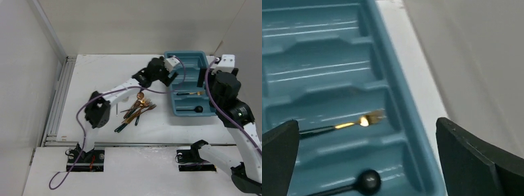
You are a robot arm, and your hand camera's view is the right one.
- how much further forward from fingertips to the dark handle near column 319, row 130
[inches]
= 7.7
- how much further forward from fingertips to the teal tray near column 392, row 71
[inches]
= 11.5
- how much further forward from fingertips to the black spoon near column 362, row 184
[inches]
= 3.7
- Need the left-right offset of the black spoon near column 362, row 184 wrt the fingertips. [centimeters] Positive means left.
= 2.0
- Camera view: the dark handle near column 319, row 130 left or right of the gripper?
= left
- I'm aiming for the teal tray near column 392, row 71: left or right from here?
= right
